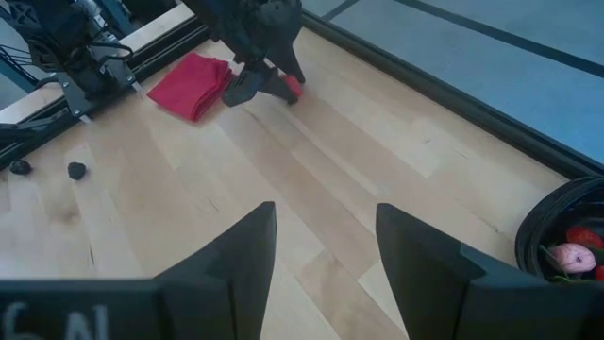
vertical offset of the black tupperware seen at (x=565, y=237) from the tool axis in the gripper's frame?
down 0.100 m
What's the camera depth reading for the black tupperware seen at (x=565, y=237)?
0.279 m
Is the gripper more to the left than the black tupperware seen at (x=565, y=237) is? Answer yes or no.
yes
